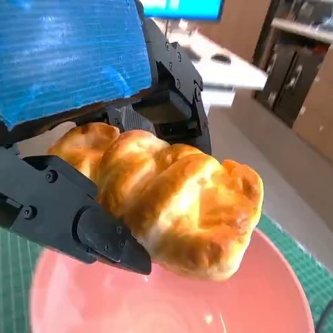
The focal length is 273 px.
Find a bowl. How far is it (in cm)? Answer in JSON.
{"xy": [228, 305], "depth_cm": 24.5}
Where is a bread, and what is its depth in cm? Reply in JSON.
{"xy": [180, 201], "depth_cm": 10.4}
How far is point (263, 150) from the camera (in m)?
2.152
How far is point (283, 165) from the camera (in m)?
2.004
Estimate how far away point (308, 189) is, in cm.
178.8
